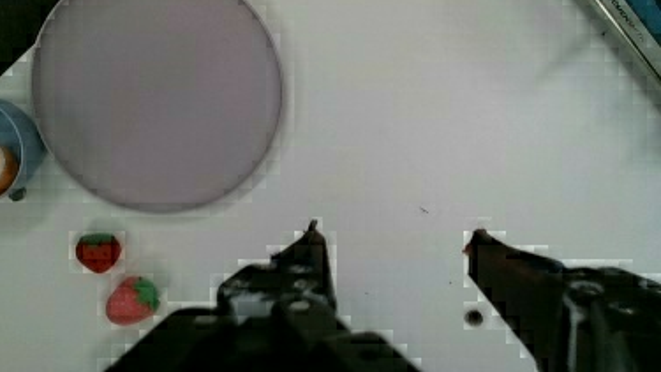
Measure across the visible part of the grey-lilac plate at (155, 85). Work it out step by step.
Real size ≈ 24.6 cm
Edges: (32, 86), (281, 86)
Apparent size = 281 - 32 = 249 px
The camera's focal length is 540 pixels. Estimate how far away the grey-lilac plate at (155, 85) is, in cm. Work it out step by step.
Distance from the camera = focal length * real size / apparent size = 540 * 24.6 / 249 = 53.3 cm
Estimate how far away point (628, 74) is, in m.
0.579
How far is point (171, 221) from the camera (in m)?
0.556
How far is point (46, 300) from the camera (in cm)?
54.7
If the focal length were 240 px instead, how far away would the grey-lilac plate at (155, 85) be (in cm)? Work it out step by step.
Distance from the camera = focal length * real size / apparent size = 240 * 24.6 / 249 = 23.7 cm
